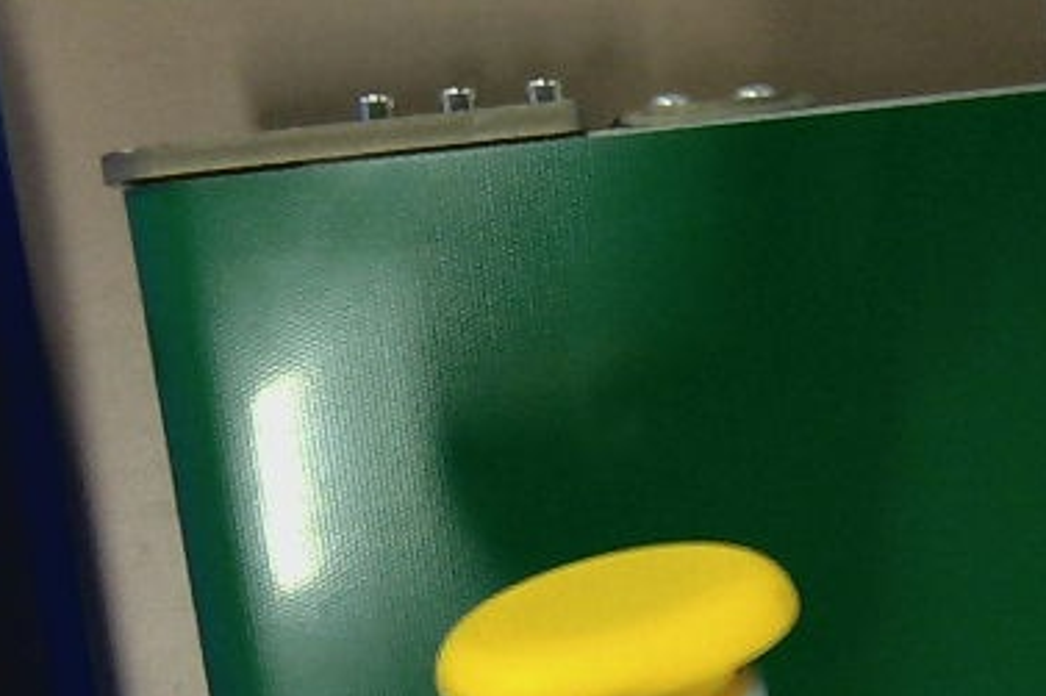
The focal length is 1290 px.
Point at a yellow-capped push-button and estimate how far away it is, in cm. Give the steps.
Pixel: (622, 647)
Endpoints: (436, 677), (795, 618)
Size in pixels = √((795 - 436)² + (677 - 618)²) = 364 px
Real size ≈ 4.3 cm
Depth = focal length · real size / size in pixels = 1290 · 4.3 / 364 = 15.2 cm
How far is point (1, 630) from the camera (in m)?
0.296
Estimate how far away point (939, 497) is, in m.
0.229
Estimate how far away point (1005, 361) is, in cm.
22.5
